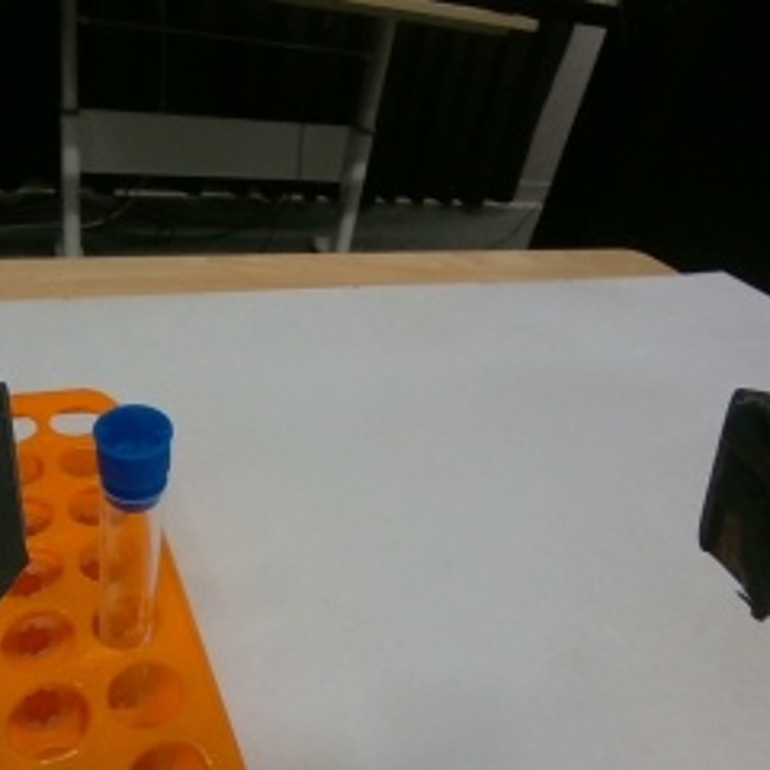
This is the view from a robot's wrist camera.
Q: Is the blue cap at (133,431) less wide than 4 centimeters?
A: yes
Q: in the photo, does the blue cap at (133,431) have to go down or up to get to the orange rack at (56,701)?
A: down
